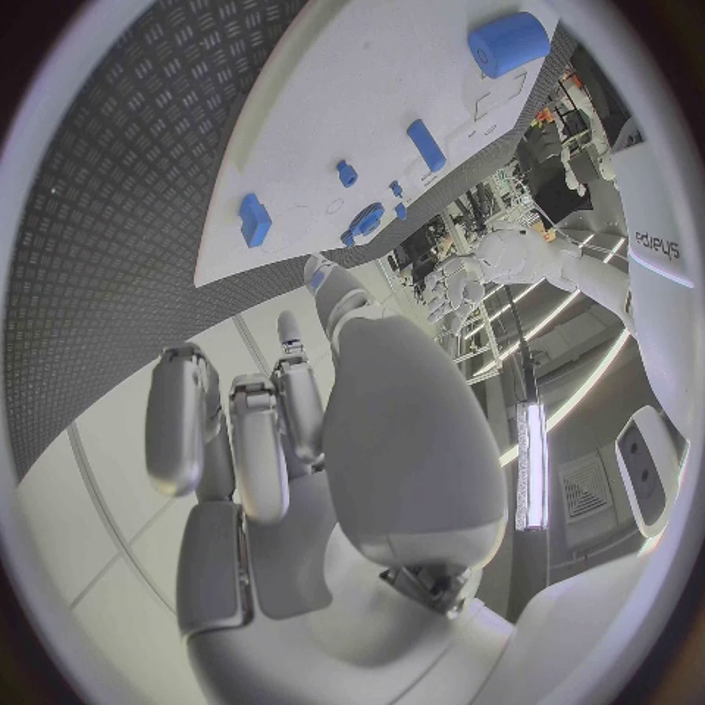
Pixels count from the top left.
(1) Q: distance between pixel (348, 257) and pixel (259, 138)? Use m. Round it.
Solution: 0.44 m
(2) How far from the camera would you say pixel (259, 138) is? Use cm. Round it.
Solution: 8 cm
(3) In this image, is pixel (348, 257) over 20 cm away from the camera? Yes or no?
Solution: Yes
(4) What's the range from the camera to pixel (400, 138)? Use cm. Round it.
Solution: 14 cm
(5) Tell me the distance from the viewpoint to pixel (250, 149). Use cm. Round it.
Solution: 8 cm
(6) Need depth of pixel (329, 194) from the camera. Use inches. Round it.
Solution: 7 in
